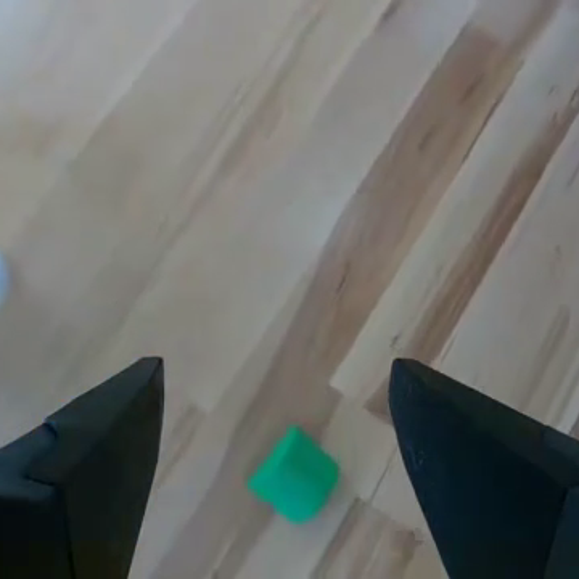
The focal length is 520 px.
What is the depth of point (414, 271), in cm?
29.2
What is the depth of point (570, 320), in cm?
30.0
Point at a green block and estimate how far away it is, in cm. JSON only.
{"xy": [295, 473], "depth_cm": 25.6}
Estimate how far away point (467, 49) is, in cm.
31.1
